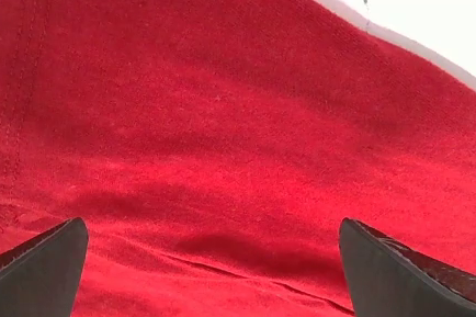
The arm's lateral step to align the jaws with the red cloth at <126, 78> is 28 mm to the left.
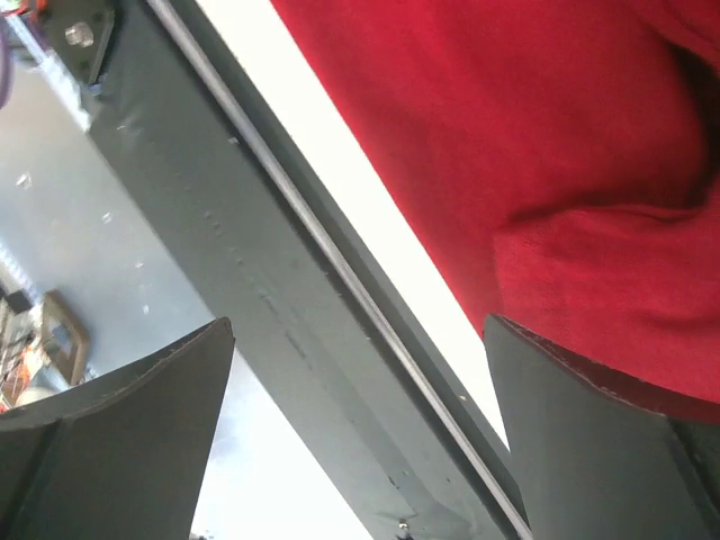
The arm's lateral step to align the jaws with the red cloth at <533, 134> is 66 mm to the right.
